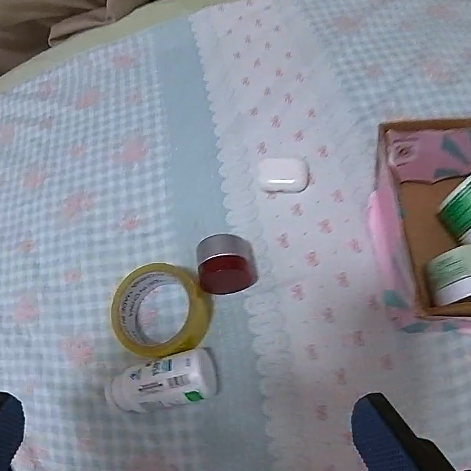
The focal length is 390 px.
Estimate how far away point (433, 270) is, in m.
0.280
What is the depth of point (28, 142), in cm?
57.2
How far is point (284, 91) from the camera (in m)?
0.442
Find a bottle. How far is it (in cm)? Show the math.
Position in the image: (182, 378)
Edges: (154, 359), (166, 408)
Size in pixels = sqrt((166 - 154)^2 + (408 - 359)^2) = 50 px
Real size: about 4.9 cm
Depth = focal length * real size / size in pixels = 390 * 4.9 / 50 = 38.2 cm
